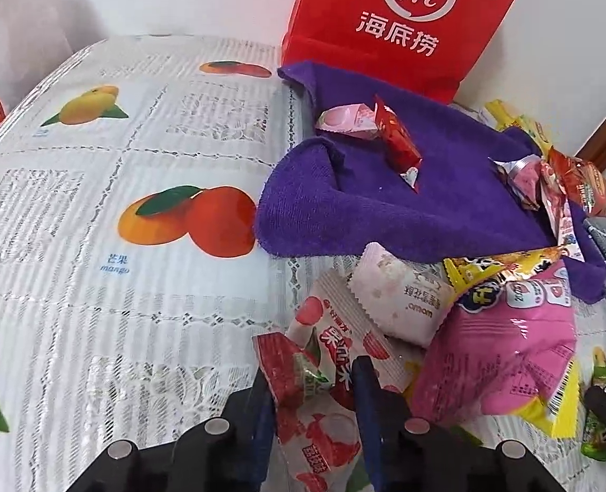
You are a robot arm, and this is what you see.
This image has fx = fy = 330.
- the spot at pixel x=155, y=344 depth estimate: 5 inches
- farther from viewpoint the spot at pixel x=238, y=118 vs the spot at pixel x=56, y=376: the spot at pixel x=238, y=118
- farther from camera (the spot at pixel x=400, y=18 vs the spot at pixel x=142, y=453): the spot at pixel x=400, y=18
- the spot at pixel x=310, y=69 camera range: 11 inches
